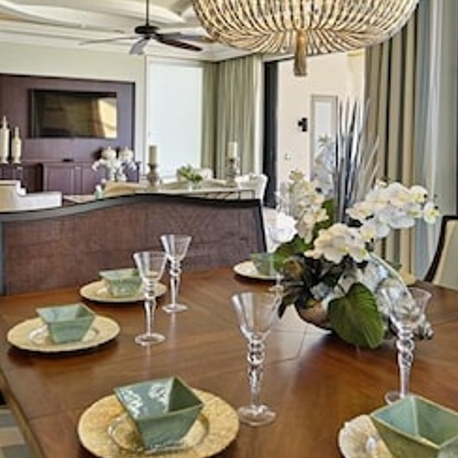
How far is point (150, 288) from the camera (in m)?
1.591
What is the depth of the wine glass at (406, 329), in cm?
121.3
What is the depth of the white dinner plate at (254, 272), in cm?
219.5
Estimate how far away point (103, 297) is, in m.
1.905
